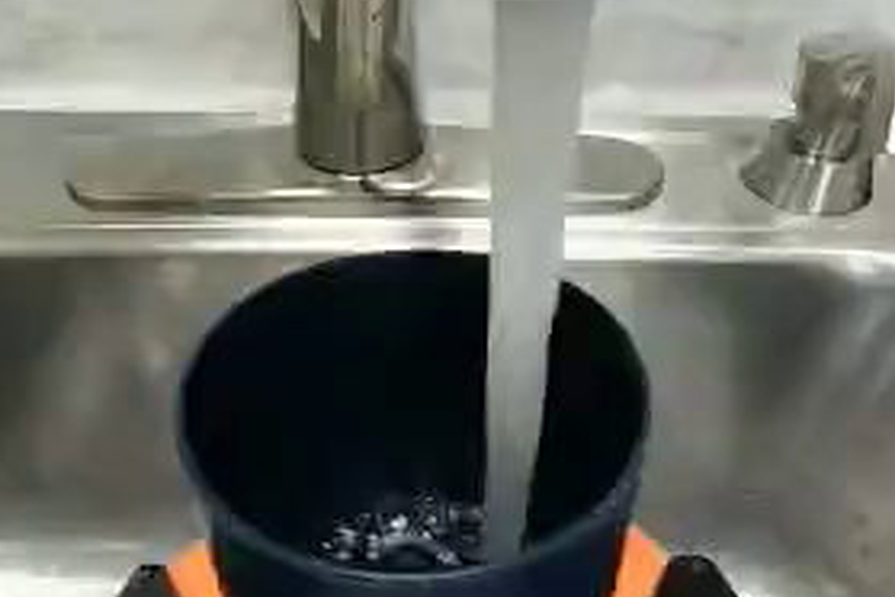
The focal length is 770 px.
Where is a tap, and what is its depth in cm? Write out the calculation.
Position in the image: (838, 78)
Endpoints: (805, 213), (888, 39)
Size in pixels = sqrt((888 - 805)**2 + (213 - 39)**2) = 193 px
Physical size ~ 7.1 cm
Distance from the camera = focal length * physical size / size in pixels = 770 * 7.1 / 193 = 28.3 cm
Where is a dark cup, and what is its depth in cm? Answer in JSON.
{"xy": [367, 438], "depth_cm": 15.2}
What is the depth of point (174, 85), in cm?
38.9
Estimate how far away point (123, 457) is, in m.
0.397
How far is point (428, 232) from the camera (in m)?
0.312
